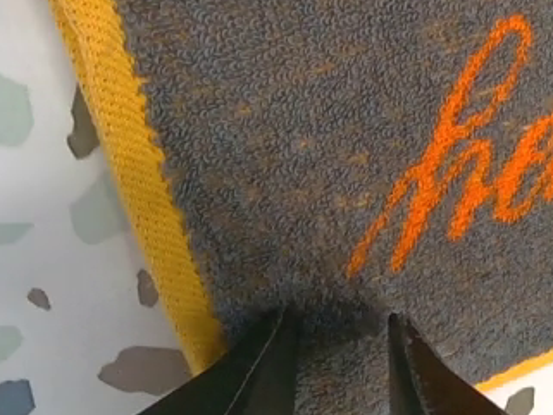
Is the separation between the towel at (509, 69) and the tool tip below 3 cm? no
